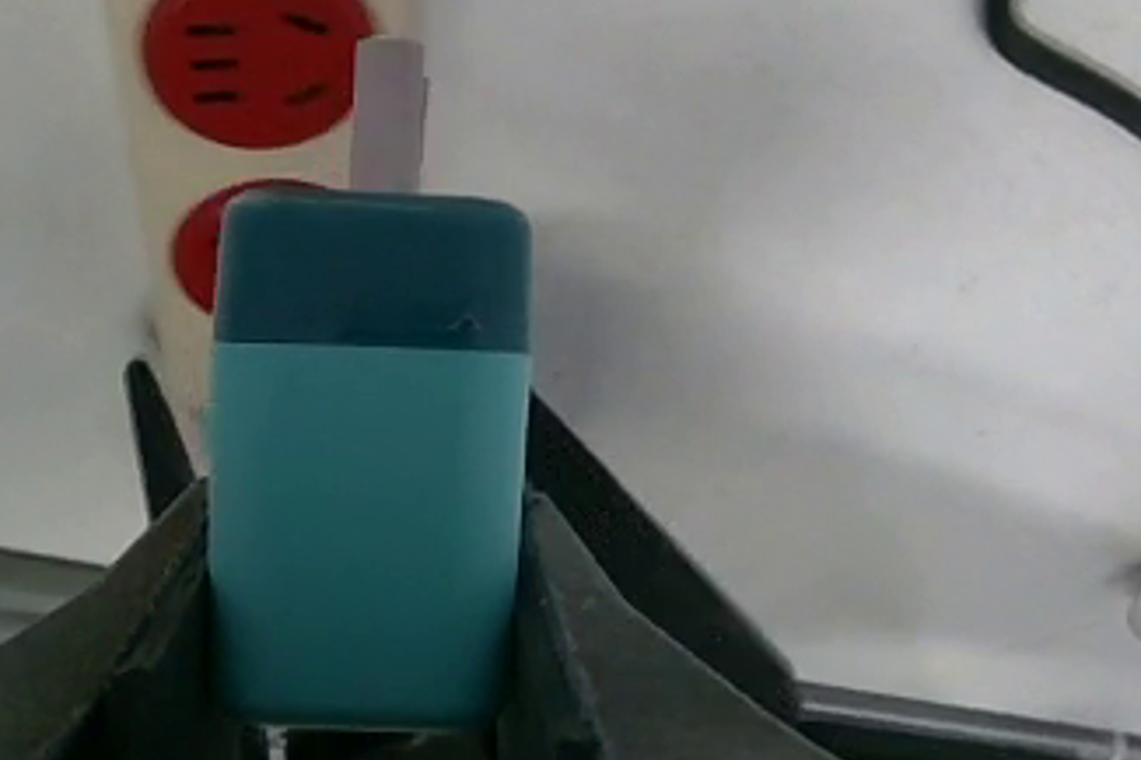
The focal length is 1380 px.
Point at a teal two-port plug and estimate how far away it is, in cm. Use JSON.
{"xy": [376, 376], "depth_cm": 11.3}
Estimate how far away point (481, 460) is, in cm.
11.4
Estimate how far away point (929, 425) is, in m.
0.40
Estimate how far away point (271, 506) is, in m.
0.11
